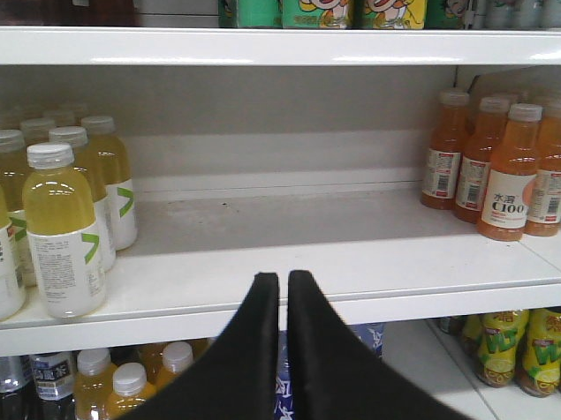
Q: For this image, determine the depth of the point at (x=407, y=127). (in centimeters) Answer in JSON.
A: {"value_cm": 81.0}
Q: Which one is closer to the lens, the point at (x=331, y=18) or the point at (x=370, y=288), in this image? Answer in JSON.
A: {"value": "point at (x=331, y=18)"}
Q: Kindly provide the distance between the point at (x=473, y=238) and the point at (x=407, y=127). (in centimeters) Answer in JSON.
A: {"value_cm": 24.6}
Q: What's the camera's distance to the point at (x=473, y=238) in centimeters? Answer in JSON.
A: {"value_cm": 67.5}
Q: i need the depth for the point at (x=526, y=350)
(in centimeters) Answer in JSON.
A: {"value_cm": 75.9}
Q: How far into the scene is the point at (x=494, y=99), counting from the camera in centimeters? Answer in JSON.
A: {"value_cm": 66.9}
